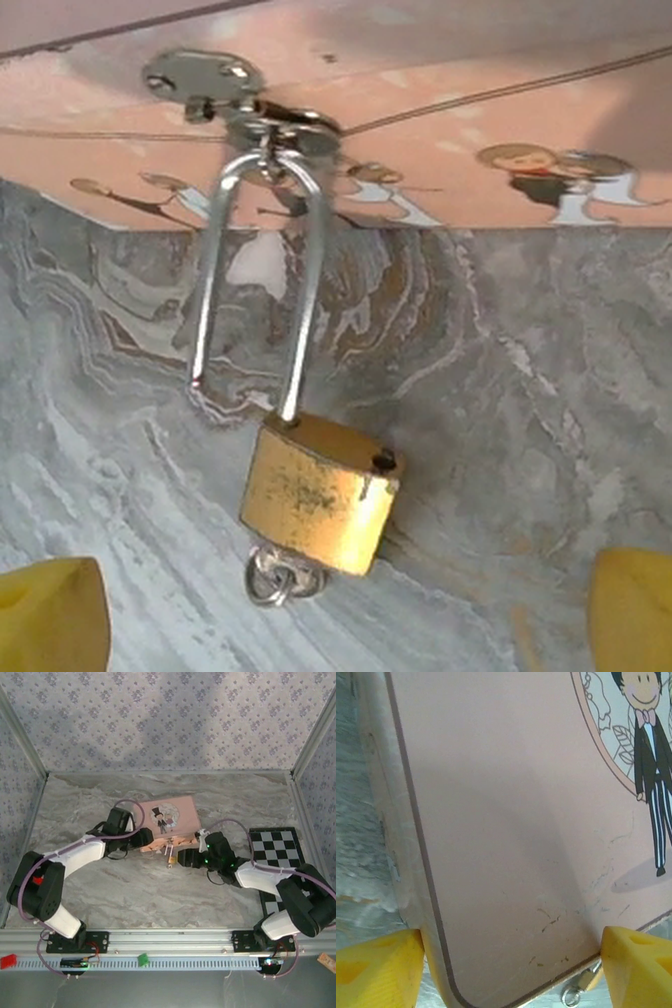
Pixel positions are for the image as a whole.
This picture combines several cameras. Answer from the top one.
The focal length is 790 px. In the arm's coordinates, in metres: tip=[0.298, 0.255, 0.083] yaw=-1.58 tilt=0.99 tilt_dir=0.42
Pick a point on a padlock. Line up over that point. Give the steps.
Padlock: at (321, 495)
Where the gripper would land: (542, 606)
Offset right in the picture ~ -0.032 m
Offset up in the picture ~ 0.021 m
Picture right, in the arm's axes = (cos(yaw), sin(yaw)) = (cos(-1.58), sin(-1.58)) = (-0.009, -1.000)
Picture up, in the arm's axes = (-sin(yaw), cos(yaw)) = (1.000, -0.009)
Move = offset right * picture right + offset up * picture up = -0.032 * (-0.009, -1.000) + 0.021 * (1.000, -0.009) = (0.021, 0.032) m
Goal = tip + move = (0.298, 0.255) + (0.021, 0.032) = (0.319, 0.287) m
Distance to move = sqrt(0.021**2 + 0.032**2) = 0.038 m
Lined up before moving (within 0.02 m)? 0.038 >= 0.02, so no
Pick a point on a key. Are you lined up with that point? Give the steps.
Key: at (272, 576)
Where the gripper would land: (542, 606)
Offset right in the picture ~ -0.059 m
Offset up in the picture ~ 0.008 m
Picture right, in the arm's axes = (cos(yaw), sin(yaw)) = (cos(-1.58), sin(-1.58)) = (-0.009, -1.000)
Picture up, in the arm's axes = (-sin(yaw), cos(yaw)) = (1.000, -0.009)
Move = offset right * picture right + offset up * picture up = -0.059 * (-0.009, -1.000) + 0.008 * (1.000, -0.009) = (0.009, 0.059) m
Goal = tip + move = (0.298, 0.255) + (0.009, 0.059) = (0.307, 0.314) m
Distance to move = sqrt(0.009**2 + 0.059**2) = 0.060 m
Lined up (within 0.02 m)? 0.060 >= 0.02, so no
